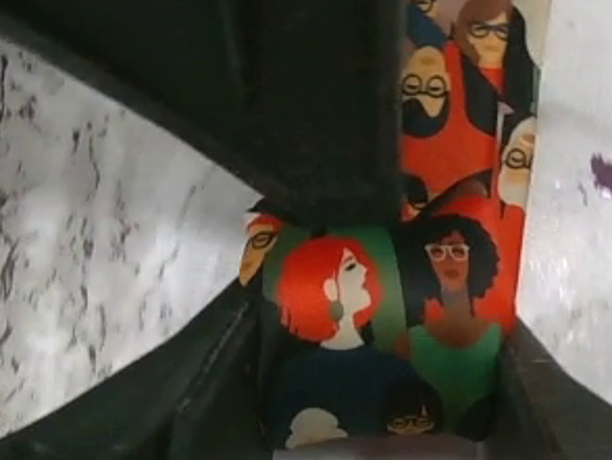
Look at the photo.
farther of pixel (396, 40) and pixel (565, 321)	pixel (565, 321)
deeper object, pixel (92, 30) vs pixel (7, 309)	pixel (7, 309)
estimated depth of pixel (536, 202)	15.8 cm
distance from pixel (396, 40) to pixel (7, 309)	8.7 cm
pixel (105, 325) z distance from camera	15.4 cm
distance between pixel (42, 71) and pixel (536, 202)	9.9 cm
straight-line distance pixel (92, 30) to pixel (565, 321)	9.8 cm
